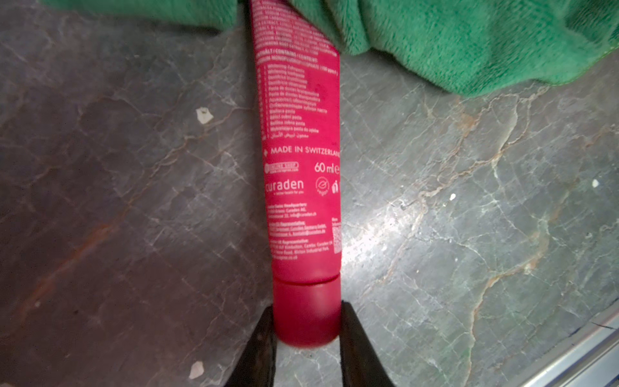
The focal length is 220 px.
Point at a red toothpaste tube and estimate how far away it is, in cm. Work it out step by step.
Position in the image: (297, 58)
Endpoints: (264, 174), (339, 169)
Size in the image = sqrt((339 - 264)**2 + (174 - 169)**2) = 75 px
Real size ~ 3.0 cm
Depth = focal length * real size / size in the image = 220 * 3.0 / 75 = 8.8 cm
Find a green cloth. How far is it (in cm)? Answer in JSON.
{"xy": [478, 46], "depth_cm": 10.6}
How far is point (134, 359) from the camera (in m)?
0.10
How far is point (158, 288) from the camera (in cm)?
10.3
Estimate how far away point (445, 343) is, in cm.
12.7
